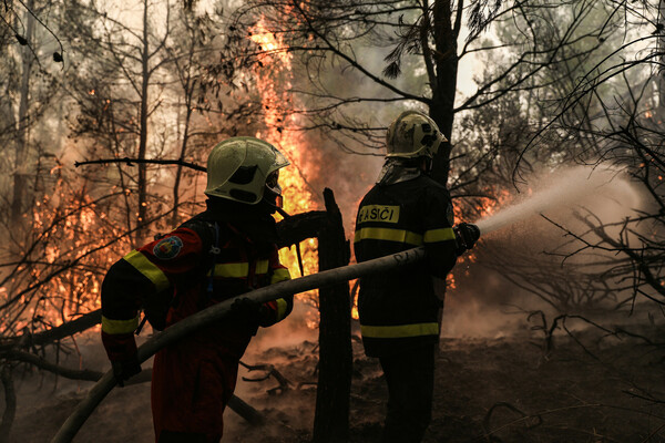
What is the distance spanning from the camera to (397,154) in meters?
3.06

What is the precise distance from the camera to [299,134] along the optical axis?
61.1ft

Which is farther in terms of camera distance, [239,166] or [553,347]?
[553,347]

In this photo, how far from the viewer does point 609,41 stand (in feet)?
81.1

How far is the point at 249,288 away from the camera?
7.59ft

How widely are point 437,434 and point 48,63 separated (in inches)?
1102

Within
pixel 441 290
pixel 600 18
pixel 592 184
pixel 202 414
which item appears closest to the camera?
pixel 202 414

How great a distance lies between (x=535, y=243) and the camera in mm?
9148

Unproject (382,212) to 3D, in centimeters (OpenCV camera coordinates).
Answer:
(32, -6, 293)

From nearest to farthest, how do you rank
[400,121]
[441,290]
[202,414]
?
[202,414] < [400,121] < [441,290]

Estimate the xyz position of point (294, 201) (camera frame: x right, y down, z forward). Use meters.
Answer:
(-1.23, -0.66, 14.88)

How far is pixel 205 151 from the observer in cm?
1015

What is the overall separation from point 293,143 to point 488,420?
1566cm

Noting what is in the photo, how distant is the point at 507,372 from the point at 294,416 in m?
2.44

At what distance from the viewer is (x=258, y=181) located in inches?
91.4

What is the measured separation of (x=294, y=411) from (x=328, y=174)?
15.2m

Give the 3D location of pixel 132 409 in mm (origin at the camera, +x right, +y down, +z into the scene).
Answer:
(-2100, 1972, 4840)

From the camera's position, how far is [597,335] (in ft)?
20.4

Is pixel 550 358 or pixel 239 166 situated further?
pixel 550 358

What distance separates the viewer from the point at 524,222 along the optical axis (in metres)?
8.52

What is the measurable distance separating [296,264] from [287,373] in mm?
8865

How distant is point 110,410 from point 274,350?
3.28 metres

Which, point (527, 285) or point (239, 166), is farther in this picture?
point (527, 285)
